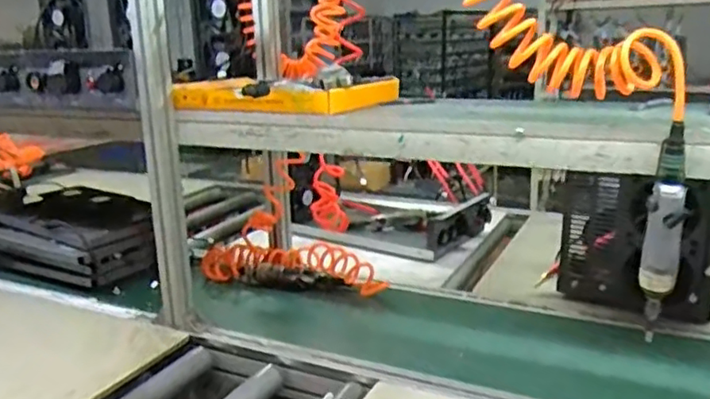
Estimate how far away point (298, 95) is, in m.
1.077
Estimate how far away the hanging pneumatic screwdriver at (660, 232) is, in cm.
78.0
